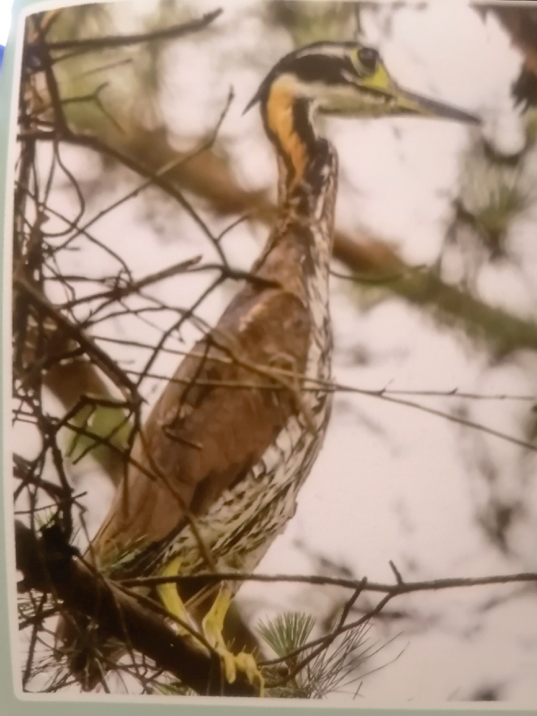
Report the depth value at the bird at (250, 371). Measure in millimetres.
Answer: 573mm
